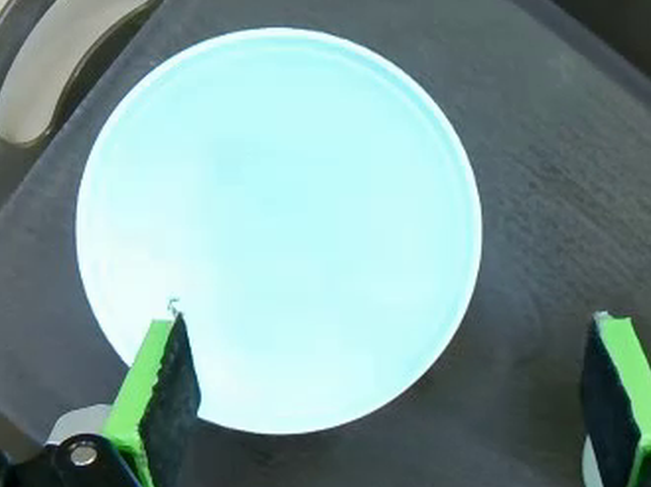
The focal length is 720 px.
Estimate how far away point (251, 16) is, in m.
0.256
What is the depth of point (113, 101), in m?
0.245
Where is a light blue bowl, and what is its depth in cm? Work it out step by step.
Position in the image: (277, 194)
Edge pixels: (117, 107), (443, 349)
Size in pixels = sqrt((443 - 117)^2 + (349 - 107)^2) = 406 px
True size ≈ 11.3 cm
Depth = focal length * true size / size in pixels = 720 * 11.3 / 406 = 20.0 cm
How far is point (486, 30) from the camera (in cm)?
26.7
